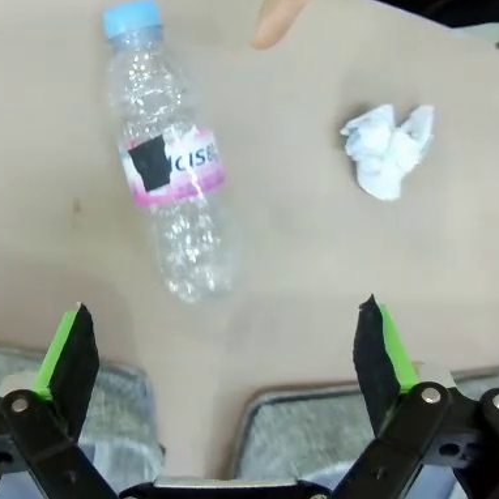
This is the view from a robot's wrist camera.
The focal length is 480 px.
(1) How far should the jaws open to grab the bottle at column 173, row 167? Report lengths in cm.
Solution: About 5.1 centimetres, judging by the image.
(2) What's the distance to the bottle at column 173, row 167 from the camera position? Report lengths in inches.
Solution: I'd estimate 9.5 inches.
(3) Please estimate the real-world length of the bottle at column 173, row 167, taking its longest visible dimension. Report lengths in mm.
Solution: Approximately 176 millimetres.
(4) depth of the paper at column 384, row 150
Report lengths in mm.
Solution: Roughly 276 millimetres.
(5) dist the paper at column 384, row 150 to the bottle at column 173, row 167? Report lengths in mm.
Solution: Approximately 133 millimetres.
